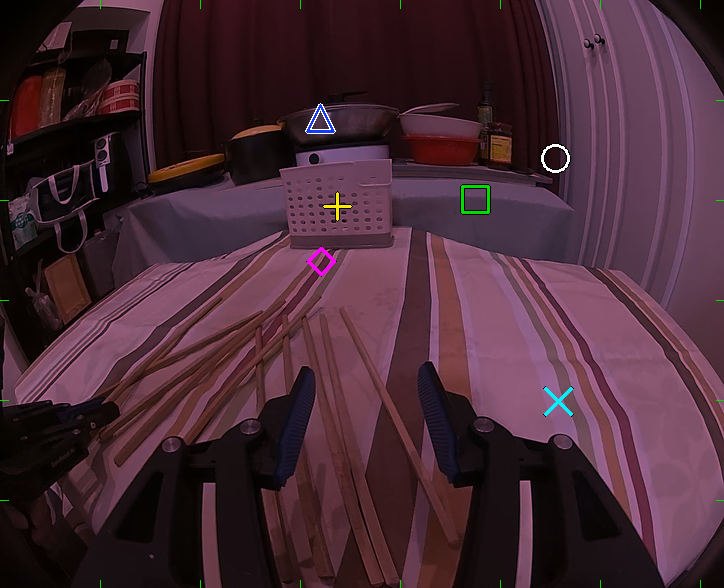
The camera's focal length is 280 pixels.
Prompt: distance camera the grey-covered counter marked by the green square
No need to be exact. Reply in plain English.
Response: The scene depth at the grey-covered counter marked by the green square is 50 cm.

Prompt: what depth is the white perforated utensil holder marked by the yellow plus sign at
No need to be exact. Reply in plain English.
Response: The z-distance from the camera to the white perforated utensil holder marked by the yellow plus sign is 43 cm.

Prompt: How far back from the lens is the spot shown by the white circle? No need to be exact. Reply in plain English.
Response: The photo places the spot shown by the white circle at a depth of 67 cm.

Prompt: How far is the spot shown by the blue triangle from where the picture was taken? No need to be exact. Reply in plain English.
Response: From the lens, the spot shown by the blue triangle is about 52 cm away.

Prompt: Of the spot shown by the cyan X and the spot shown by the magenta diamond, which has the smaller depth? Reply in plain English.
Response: Of the spot shown by the cyan X and the spot shown by the magenta diamond, the one in front from the camera's view is the spot shown by the cyan X.

